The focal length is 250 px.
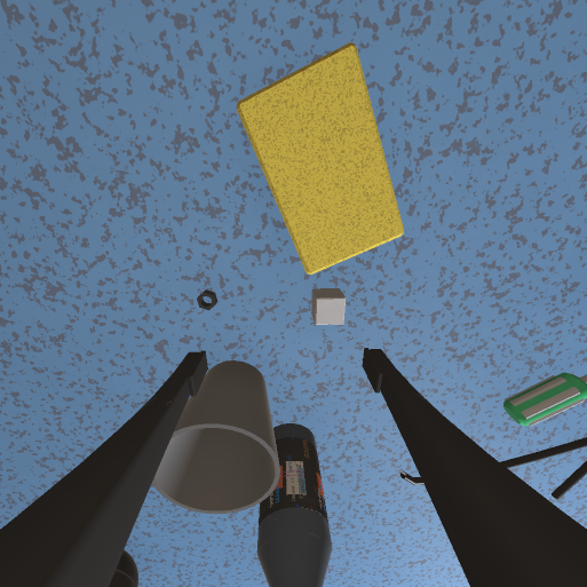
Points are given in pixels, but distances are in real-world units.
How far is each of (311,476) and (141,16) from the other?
319 mm

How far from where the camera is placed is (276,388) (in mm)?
225

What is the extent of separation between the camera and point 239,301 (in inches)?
7.63

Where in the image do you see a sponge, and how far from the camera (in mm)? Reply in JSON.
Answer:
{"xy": [324, 159], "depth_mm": 130}

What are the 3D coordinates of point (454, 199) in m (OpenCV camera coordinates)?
(0.113, -0.066, 0.178)

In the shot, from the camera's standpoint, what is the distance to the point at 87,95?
143mm

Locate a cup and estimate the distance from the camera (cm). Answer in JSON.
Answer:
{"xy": [220, 454], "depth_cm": 19.2}

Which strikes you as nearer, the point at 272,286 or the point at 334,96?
the point at 334,96

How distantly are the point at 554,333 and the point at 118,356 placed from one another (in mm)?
375

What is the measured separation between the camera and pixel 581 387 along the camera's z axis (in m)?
0.218

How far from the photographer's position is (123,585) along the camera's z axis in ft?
0.966

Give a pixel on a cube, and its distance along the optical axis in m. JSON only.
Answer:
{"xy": [327, 306], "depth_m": 0.176}

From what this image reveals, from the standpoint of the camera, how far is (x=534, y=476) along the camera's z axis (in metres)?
0.289

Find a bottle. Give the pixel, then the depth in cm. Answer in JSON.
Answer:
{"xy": [295, 526], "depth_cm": 16.3}

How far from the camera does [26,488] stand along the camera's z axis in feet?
0.817

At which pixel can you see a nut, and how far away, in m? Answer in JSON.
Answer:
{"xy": [204, 303], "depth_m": 0.189}

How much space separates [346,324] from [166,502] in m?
0.283

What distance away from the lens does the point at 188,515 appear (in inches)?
10.96

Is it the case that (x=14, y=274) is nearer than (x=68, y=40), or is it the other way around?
(x=68, y=40)

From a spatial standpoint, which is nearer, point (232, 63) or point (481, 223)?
point (232, 63)

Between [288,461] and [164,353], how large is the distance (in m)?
0.137

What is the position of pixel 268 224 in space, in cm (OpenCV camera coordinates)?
(-1.8, -4.9, 17.5)

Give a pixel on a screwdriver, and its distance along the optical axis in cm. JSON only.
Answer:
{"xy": [550, 397], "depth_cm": 22.3}
